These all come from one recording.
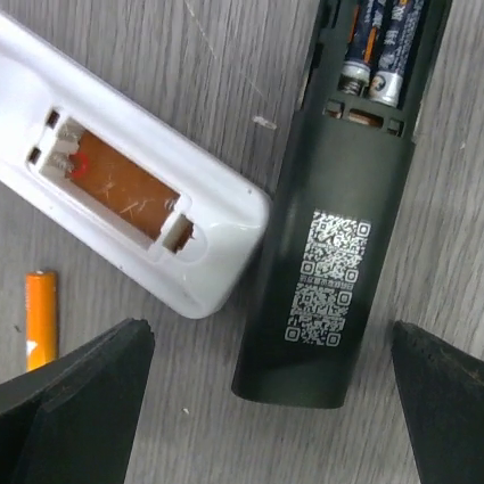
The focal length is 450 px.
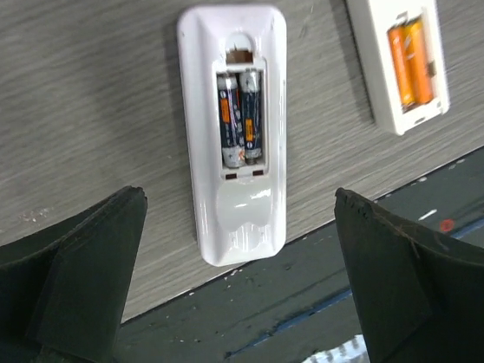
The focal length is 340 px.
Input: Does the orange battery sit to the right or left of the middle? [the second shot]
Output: right
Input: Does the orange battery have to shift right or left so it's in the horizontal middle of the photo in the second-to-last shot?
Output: right
